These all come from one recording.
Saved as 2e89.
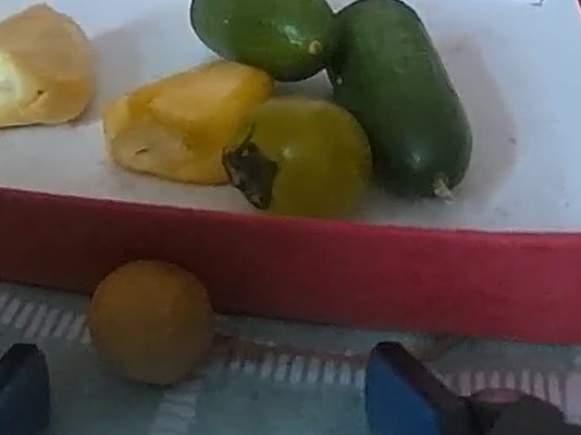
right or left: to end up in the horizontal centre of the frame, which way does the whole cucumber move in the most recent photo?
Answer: left
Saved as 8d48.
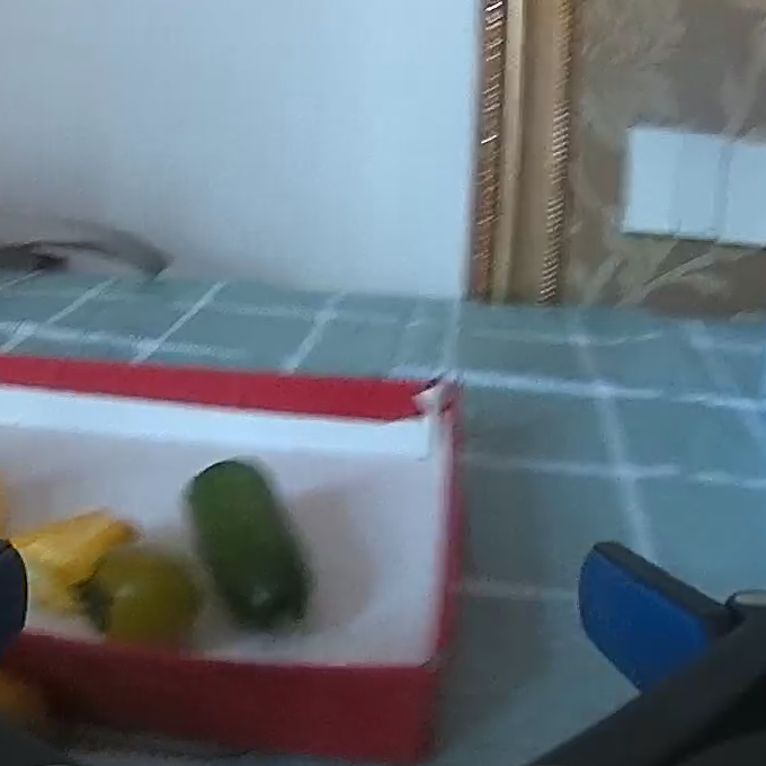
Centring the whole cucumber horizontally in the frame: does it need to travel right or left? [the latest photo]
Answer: right
